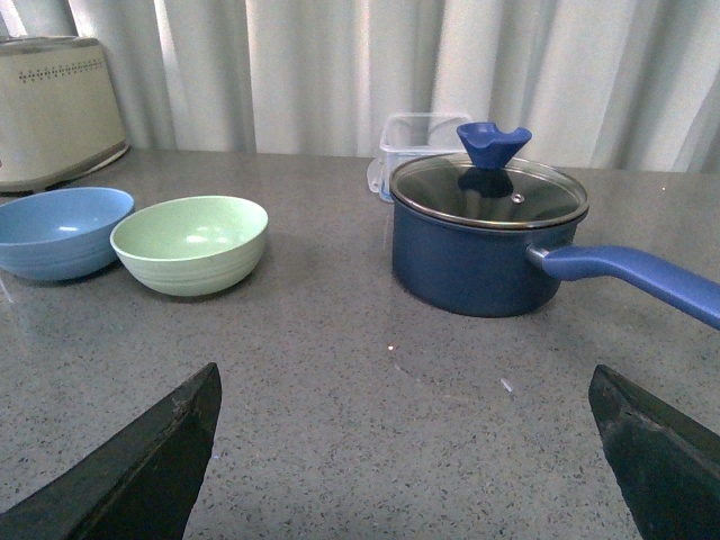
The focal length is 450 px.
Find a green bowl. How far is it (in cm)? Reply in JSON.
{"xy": [191, 246], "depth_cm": 46.5}
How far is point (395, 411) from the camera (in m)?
0.294
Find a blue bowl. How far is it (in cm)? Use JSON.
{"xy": [69, 241], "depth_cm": 38.4}
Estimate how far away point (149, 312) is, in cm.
38.6
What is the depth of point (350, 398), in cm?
30.2
